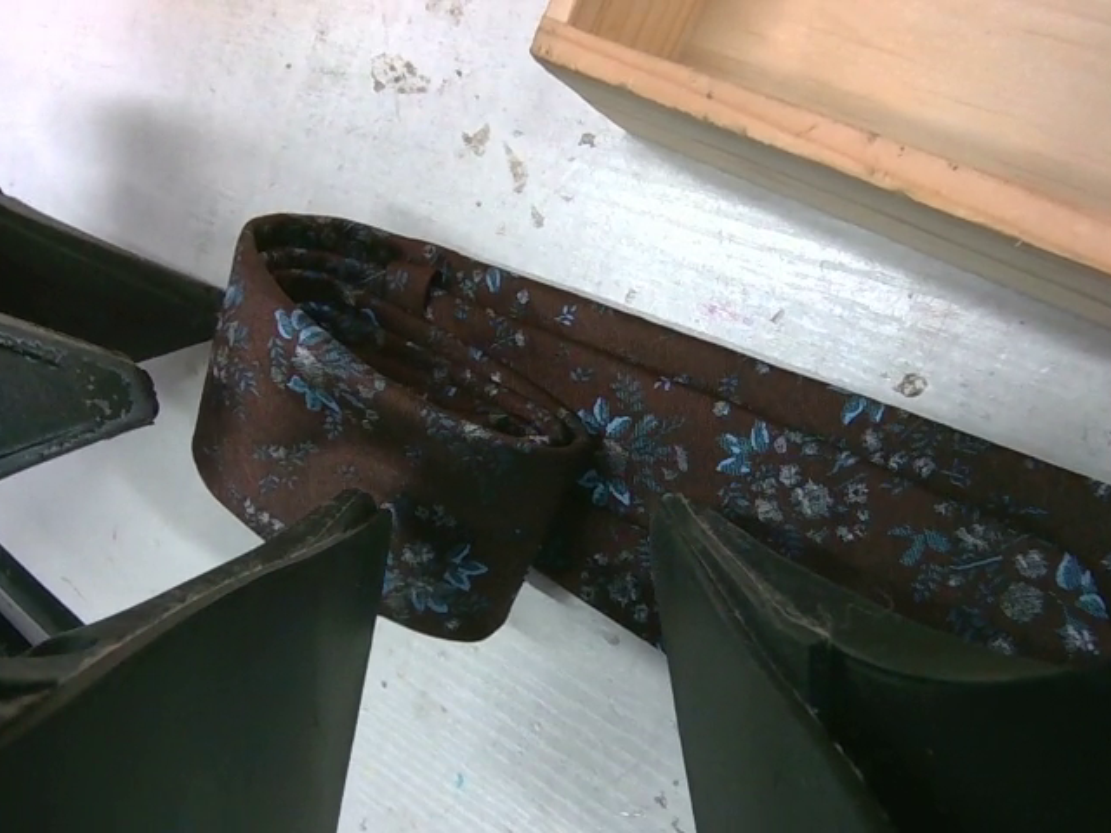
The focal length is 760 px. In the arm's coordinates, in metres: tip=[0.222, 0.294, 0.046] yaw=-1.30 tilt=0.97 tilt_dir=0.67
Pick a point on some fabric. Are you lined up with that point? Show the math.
Fabric: at (1025, 571)
Going straight down, the gripper lands at: (528, 504)
Error right in the image ≈ 0.088 m
Error up in the image ≈ -0.009 m
Image right, in the arm's axes = (cos(yaw), sin(yaw)) = (cos(-1.30), sin(-1.30)) = (0.267, -0.964)
Image up, in the arm's axes = (-sin(yaw), cos(yaw)) = (0.964, 0.267)
Move = error right × image right + error up × image up = 0.088 × (0.267, -0.964) + (-0.009) × (0.964, 0.267) = (0.015, -0.087) m
Goal = tip + move = (0.222, 0.294) + (0.015, -0.087) = (0.237, 0.207) m
Length of the move = √(0.015² + (-0.087)²) = 0.088 m
Lined up (within 0.02 m)? 0.088 ≥ 0.02, so no
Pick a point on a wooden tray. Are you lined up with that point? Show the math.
Wooden tray: at (1054, 117)
Going straight down, the gripper lands at: (528, 504)
Error right in the image ≈ 0.093 m
Error up in the image ≈ 0.073 m
Image right, in the arm's axes = (cos(yaw), sin(yaw)) = (cos(-1.30), sin(-1.30)) = (0.267, -0.964)
Image up, in the arm's axes = (-sin(yaw), cos(yaw)) = (0.964, 0.267)
Move = error right × image right + error up × image up = 0.093 × (0.267, -0.964) + 0.073 × (0.964, 0.267) = (0.095, -0.070) m
Goal = tip + move = (0.222, 0.294) + (0.095, -0.070) = (0.317, 0.224) m
Length of the move = √(0.095² + (-0.070)²) = 0.118 m
Lined up (within 0.02 m)? 0.118 ≥ 0.02, so no
